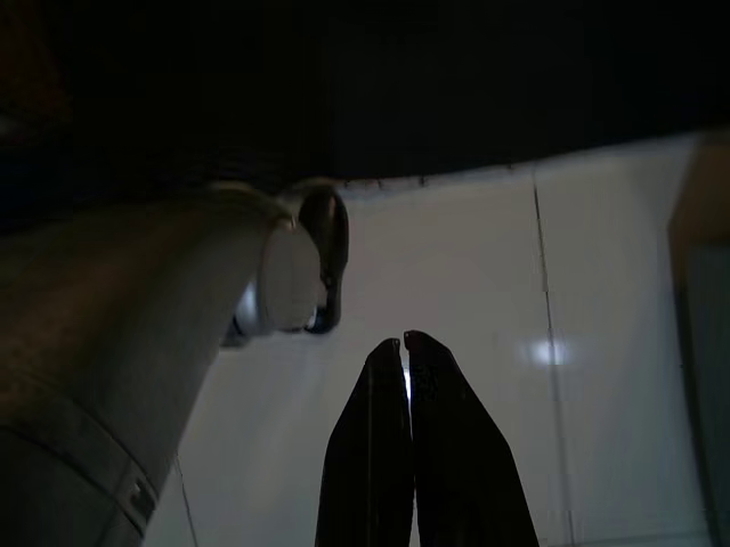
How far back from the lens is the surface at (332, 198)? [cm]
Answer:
about 58.7 cm
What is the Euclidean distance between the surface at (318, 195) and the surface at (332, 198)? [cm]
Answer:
about 1.8 cm
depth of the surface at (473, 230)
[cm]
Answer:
about 61.8 cm
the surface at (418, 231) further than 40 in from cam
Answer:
no
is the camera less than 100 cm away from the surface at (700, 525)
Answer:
yes
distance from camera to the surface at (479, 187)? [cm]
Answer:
about 61.0 cm
